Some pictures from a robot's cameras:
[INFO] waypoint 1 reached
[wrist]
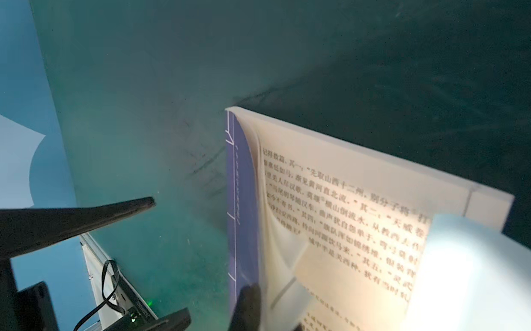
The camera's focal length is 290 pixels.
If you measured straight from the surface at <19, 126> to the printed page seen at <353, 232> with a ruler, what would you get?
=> 57.7 centimeters
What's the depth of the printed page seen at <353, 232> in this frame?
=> 14.9 centimeters
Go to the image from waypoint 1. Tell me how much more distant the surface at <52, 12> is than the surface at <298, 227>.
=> 18.0 centimeters
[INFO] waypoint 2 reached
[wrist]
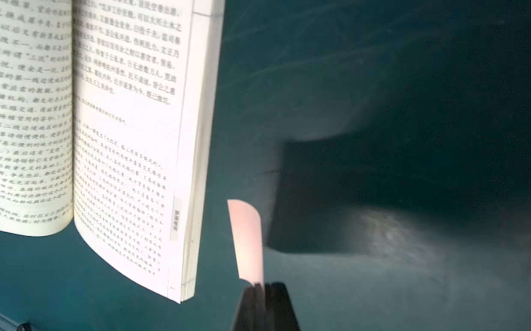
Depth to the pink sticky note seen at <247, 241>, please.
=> 11.5 centimeters
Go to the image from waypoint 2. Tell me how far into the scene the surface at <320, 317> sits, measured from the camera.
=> 14.8 centimeters
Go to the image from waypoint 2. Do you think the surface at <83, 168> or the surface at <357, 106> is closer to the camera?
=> the surface at <357, 106>
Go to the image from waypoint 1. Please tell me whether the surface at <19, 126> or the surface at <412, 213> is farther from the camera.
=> the surface at <19, 126>
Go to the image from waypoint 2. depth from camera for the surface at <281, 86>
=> 12.1 centimeters
